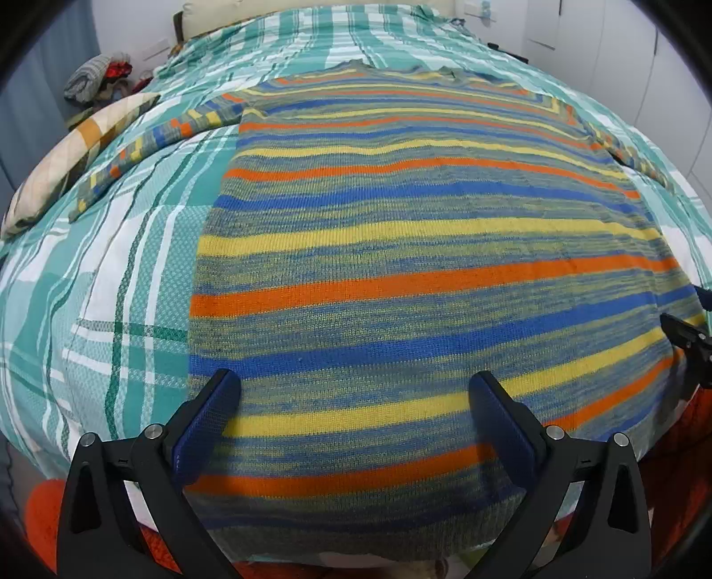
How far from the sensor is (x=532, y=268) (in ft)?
0.360

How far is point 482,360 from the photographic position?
0.096m

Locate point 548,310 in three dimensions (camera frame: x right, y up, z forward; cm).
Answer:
(8.8, -0.7, 10.1)

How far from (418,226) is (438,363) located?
0.063m

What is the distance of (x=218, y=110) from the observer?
210mm

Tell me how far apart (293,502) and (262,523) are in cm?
2.1

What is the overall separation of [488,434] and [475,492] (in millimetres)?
28

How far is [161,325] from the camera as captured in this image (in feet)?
0.334

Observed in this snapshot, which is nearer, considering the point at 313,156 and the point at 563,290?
the point at 563,290

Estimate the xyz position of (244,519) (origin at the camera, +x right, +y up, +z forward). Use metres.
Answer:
(-0.044, -0.092, 0.077)

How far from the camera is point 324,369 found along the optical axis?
3.79 inches

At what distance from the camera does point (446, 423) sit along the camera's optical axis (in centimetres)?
8.9

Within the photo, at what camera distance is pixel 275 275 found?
11.2cm

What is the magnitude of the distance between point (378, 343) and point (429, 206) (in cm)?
7.5

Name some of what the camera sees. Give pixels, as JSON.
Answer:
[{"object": "cream patterned pillow", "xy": [76, 156]}]

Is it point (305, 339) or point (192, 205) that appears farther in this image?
point (192, 205)

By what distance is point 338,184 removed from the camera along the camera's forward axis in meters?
0.142

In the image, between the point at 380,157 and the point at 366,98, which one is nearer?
the point at 380,157
